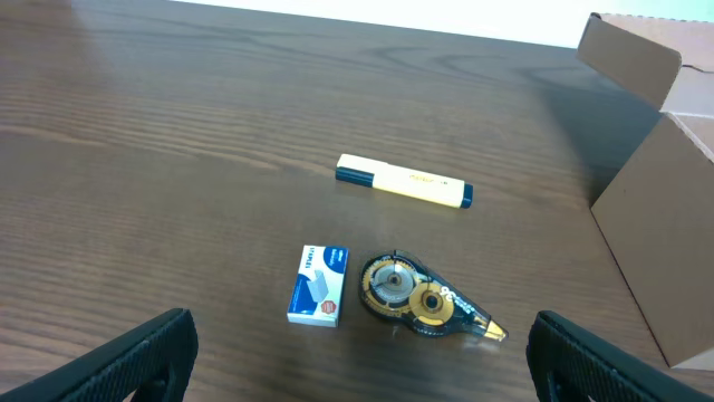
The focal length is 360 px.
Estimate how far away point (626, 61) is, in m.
0.264
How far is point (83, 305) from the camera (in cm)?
22.7
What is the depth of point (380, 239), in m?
0.277
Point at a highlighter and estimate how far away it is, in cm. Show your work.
Pixel: (437, 189)
Edges: (336, 165), (472, 197)
Apparent span = √((472 − 336)² + (197 − 165)²) = 140 px
True span ≈ 11.7 cm
Distance from the camera = focal length × true span ÷ apparent span = 360 × 11.7 ÷ 140 = 30.1 cm
